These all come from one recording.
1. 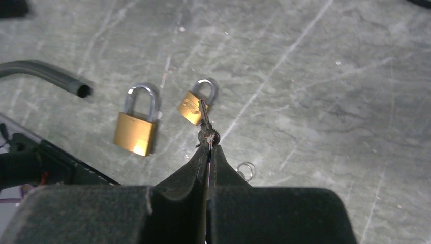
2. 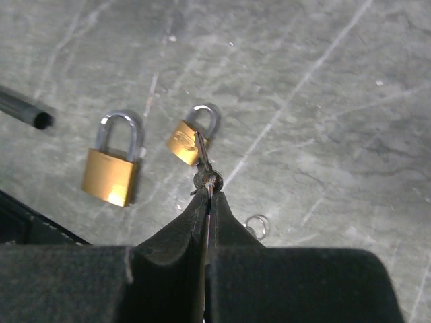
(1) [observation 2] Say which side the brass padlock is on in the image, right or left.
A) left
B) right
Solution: A
